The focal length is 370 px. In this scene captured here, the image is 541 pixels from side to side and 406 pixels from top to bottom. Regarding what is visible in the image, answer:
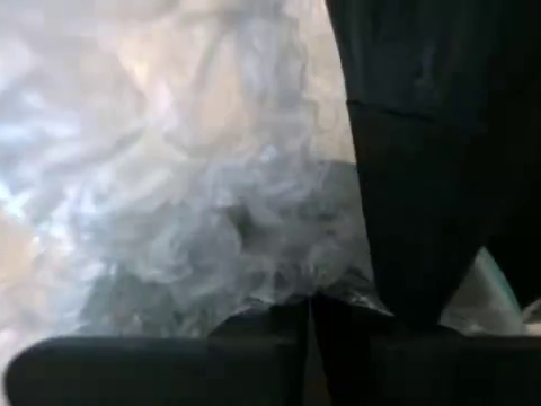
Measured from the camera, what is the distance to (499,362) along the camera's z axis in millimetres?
34

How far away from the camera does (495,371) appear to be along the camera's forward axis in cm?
3.5

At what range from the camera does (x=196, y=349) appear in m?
0.035

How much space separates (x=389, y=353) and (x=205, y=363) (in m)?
0.032

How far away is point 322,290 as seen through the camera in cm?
8.7

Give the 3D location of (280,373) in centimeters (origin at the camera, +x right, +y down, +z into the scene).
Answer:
(0.1, 1.6, 3.4)

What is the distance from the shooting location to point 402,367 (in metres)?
0.049

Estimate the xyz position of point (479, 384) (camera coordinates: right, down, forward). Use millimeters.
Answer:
(21, 18, 35)

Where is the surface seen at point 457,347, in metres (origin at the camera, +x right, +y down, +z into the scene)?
(0.020, 0.016, 0.038)

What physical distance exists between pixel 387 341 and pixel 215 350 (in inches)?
1.29

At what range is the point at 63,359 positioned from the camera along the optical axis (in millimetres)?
34

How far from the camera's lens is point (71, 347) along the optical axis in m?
0.035

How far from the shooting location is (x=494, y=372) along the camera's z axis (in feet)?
0.114

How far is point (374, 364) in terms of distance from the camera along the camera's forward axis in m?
0.058
